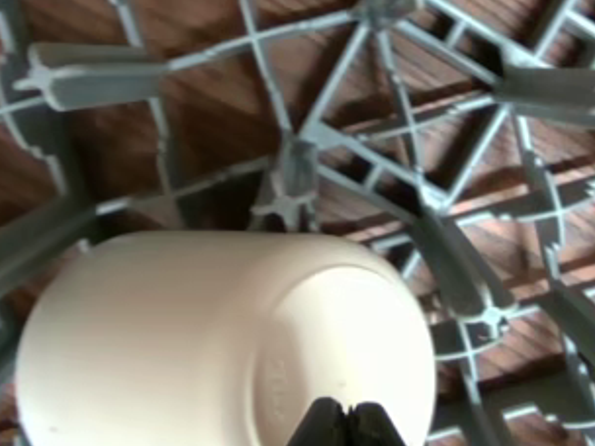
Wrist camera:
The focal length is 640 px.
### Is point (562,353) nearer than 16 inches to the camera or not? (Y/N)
Y

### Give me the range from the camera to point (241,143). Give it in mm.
217 millimetres

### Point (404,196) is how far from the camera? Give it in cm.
21.1 centimetres

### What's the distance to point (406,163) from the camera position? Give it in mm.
207 millimetres

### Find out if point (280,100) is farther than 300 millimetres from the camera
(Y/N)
N

